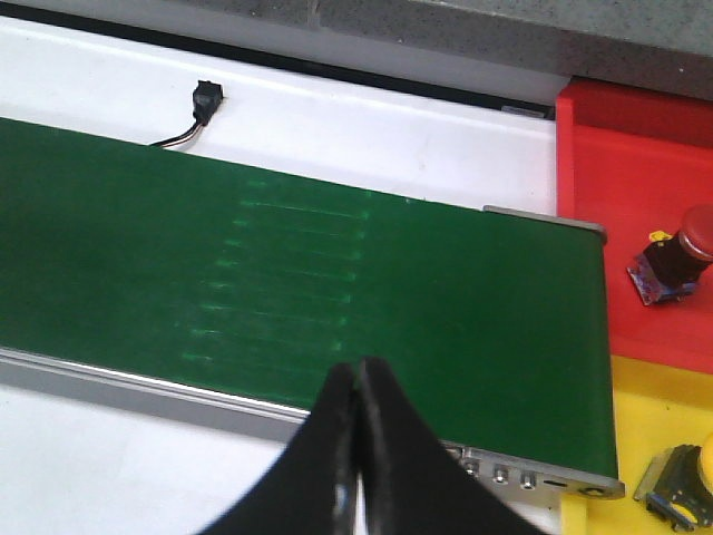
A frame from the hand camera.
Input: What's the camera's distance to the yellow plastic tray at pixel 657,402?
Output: 359 millimeters
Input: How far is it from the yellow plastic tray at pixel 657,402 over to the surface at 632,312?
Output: 65 millimeters
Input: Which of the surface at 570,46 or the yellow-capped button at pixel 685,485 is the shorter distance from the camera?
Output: The yellow-capped button at pixel 685,485
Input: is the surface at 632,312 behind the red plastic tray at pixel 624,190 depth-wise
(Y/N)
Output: N
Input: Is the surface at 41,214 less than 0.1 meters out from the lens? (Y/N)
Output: N
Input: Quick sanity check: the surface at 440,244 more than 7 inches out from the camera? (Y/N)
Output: Y
